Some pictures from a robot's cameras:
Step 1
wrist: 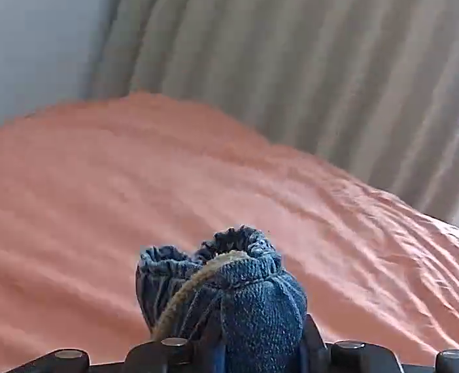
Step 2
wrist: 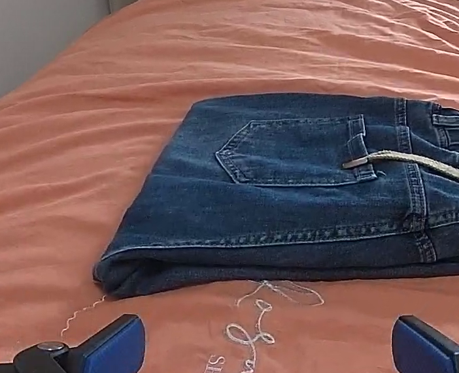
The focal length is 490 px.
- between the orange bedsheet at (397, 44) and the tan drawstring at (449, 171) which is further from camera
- The orange bedsheet is the more distant one.
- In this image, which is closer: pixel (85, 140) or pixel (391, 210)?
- Pixel (391, 210), I think.
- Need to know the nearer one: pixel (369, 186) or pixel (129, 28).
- Should be pixel (369, 186).
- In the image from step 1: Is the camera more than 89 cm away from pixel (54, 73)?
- Yep
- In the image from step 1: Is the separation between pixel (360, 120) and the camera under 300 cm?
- Yep
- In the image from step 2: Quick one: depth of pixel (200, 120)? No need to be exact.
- Approximately 52 cm.
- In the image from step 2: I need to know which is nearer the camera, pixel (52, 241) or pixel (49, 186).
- Should be pixel (52, 241).
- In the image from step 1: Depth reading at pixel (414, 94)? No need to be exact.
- Around 153 cm.
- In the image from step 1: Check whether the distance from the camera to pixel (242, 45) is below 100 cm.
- Nope
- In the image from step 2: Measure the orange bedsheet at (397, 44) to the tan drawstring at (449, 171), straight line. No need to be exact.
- 41 cm or so.
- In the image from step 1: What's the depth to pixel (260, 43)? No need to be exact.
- Its depth is about 162 cm.
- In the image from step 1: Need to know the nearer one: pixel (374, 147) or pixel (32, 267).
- Pixel (32, 267) is closest.
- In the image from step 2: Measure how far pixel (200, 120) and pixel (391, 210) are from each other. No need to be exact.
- Roughly 25 cm.
